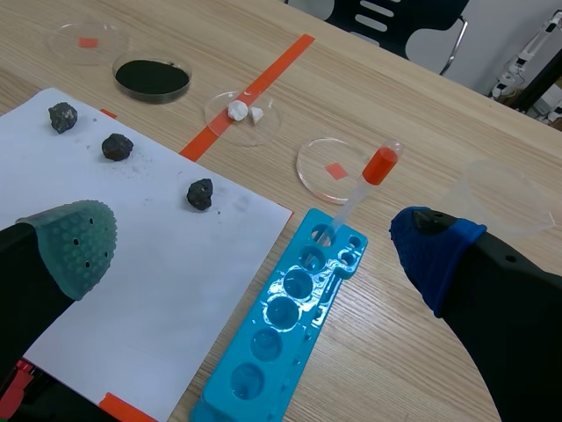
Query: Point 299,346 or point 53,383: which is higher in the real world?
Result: Point 299,346.
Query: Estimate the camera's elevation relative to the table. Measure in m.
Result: 0.281 m.
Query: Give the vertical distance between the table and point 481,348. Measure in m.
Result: 0.207 m.
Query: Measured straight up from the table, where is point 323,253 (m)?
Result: 0.074 m.
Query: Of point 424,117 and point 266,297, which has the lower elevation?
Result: Point 424,117.
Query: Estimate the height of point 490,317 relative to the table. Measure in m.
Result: 0.214 m.
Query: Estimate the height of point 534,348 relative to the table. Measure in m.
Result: 0.222 m.
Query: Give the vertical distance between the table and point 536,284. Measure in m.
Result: 0.229 m.
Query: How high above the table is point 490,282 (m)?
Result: 0.219 m.
